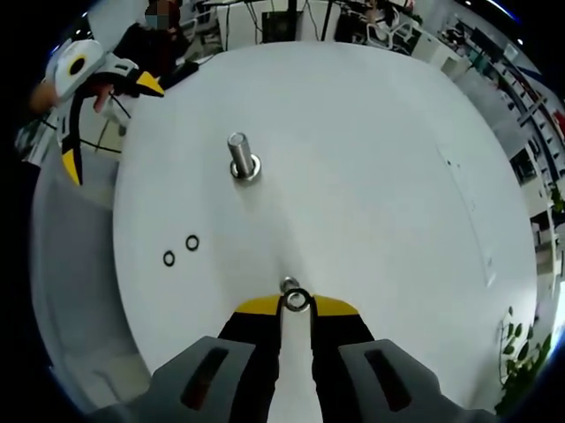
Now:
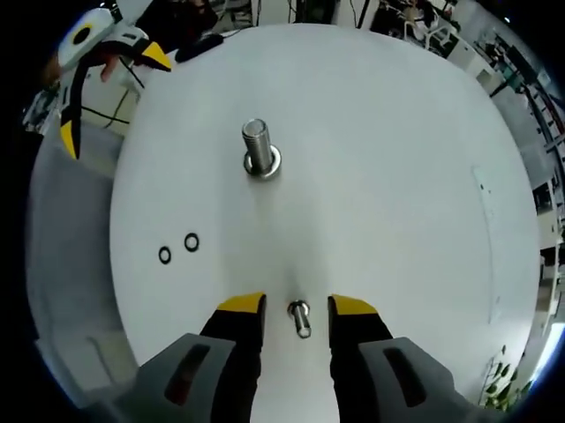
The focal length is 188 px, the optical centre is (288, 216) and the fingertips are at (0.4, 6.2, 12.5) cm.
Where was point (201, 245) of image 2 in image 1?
[200, 245]
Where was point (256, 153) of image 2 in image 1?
[240, 160]
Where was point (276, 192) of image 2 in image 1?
[260, 193]
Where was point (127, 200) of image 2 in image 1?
[128, 213]
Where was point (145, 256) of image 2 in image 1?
[150, 261]
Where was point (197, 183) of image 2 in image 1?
[191, 191]
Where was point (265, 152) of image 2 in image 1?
[247, 159]
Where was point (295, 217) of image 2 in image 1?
[278, 211]
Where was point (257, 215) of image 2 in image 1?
[245, 213]
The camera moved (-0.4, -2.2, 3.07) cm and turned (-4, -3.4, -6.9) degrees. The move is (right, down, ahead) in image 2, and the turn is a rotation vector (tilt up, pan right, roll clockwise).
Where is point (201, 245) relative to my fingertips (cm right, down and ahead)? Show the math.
Same point in image 1: (200, 245)
Lens distortion: small
Without the rotation = (200, 245) rotated by (4, 3.4, 6.9) degrees = (212, 221)
Disparity in y = 221 - 245 = -24 px
Pixels from centre = 221 - 216 = 5 px
Depth = (focal length · move down - pixels from centre · move ahead) / disparity = (188 · (-2.2) - 5 · 3.07) / (-24) = (-413.6 - 15.35) / (-24) = -428.95 / (-24) = 17.9 cm
Right of the camera ≈ -9.1 cm
Down from the camera ≈ 3.1 cm
From the fingertips = (right, down, depth) - fingertips = (-9.1, 3.1, 17.9) - (0.4, 6.2, 12.5) = (-9.5, -3.1, 5.4) cm
Between the fingers? no
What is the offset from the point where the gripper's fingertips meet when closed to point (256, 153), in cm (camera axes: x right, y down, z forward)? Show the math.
Same point in image 1: (240, 160)
Lens distortion: too large to triangulate
Depth ≈ 14.1 cm
Right of the camera ≈ -2.6 cm
Down from the camera ≈ -4.9 cm
From the fingertips = (right, down, depth) - fingertips = (-2.6, -4.9, 14.1) - (0.4, 6.2, 12.5) = (-3.0, -11.1, 1.6) cm
Between the fingers? no
